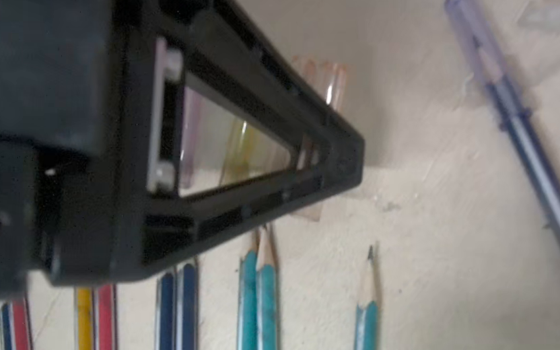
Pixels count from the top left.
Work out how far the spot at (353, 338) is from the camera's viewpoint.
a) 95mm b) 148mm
b)

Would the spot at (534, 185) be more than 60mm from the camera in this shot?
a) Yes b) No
a)

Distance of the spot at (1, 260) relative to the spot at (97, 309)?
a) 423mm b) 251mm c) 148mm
c)

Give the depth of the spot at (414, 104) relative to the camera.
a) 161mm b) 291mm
a)

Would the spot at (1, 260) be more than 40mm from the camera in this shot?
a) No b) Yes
b)

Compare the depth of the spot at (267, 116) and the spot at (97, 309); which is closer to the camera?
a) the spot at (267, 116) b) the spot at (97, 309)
a)

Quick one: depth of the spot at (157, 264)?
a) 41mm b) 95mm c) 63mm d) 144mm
b)

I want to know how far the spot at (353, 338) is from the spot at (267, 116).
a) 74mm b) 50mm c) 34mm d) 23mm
a)

